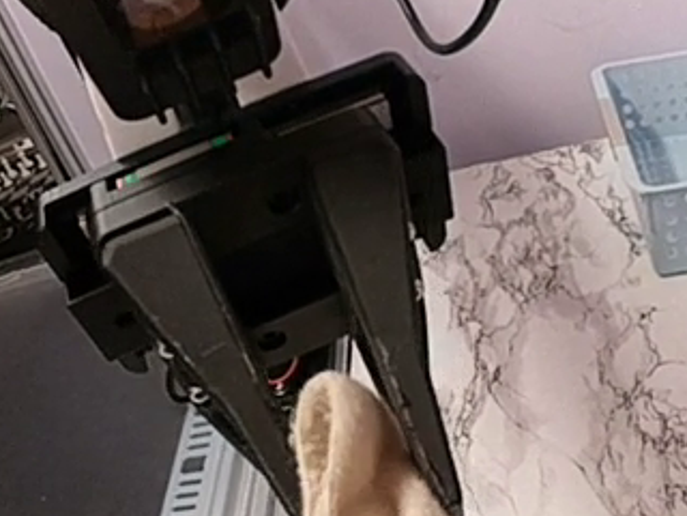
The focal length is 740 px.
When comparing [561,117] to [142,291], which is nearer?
[142,291]

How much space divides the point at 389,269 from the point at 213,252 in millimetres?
47

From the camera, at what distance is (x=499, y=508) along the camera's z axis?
0.408m

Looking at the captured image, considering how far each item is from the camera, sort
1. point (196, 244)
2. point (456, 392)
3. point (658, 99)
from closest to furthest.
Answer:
point (196, 244) → point (456, 392) → point (658, 99)

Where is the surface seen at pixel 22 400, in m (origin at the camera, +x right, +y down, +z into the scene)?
(-0.298, 0.132, 0.635)

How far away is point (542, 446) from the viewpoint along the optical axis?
1.424 feet

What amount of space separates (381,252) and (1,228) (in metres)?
0.925

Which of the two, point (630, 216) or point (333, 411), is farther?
point (630, 216)

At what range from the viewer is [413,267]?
151mm

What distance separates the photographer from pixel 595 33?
0.674m

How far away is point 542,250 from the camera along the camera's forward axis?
581 millimetres

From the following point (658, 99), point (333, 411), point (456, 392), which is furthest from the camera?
point (658, 99)

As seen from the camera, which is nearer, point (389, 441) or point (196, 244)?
point (389, 441)

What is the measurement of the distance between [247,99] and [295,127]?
0.030 m

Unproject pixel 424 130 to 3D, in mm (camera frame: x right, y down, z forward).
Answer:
(21, -33, 190)

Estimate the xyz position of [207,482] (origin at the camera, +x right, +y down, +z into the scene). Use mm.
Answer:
(-94, 156, 492)

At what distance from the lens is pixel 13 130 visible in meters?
1.266

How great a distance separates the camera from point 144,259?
0.153 m

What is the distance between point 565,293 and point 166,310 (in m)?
0.436

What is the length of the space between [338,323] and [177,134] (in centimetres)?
6.6

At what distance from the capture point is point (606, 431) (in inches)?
16.79

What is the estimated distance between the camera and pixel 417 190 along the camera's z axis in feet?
0.674

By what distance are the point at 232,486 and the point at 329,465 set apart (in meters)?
0.385
